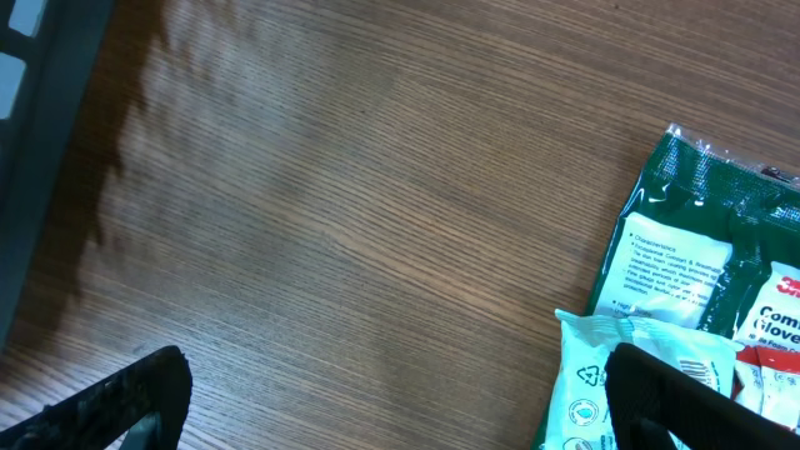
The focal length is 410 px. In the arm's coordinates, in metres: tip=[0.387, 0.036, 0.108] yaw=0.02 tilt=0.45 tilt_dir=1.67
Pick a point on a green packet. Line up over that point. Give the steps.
Green packet: pixel (701, 260)
Where the gripper would land: (407, 288)
Offset right in the picture ~ 0.147 m
Offset up in the picture ~ 0.018 m
Picture right, in the arm's axes = (cos(yaw), sin(yaw)) = (cos(0.02), sin(0.02)) = (1.000, 0.020)
Picture up, in the arm's axes = (-sin(yaw), cos(yaw)) = (-0.020, 1.000)
Move = offset right * picture right + offset up * picture up = 0.147 * (1.000, 0.020) + 0.018 * (-0.020, 1.000) = (0.147, 0.021) m
New position = tip + move = (0.387, 0.036) + (0.147, 0.021) = (0.534, 0.057) m
Distance to move = sqrt(0.147**2 + 0.021**2) = 0.148 m
Lined up before the move (within 0.02 m)? 0.148 >= 0.02, so no
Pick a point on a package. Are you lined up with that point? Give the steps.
Package: pixel (698, 351)
Where the gripper would land: (407, 288)
Offset right in the picture ~ 0.137 m
Offset up in the picture ~ -0.024 m
Picture right, in the arm's axes = (cos(yaw), sin(yaw)) = (cos(0.02), sin(0.02)) = (1.000, 0.020)
Picture up, in the arm's axes = (-sin(yaw), cos(yaw)) = (-0.020, 1.000)
Move = offset right * picture right + offset up * picture up = 0.137 * (1.000, 0.020) + (-0.024) * (-0.020, 1.000) = (0.137, -0.021) m
New position = tip + move = (0.387, 0.036) + (0.137, -0.021) = (0.524, 0.015) m
Distance to move = sqrt(0.137**2 + (-0.021)**2) = 0.139 m
Lined up (within 0.02 m)? 0.139 >= 0.02, so no
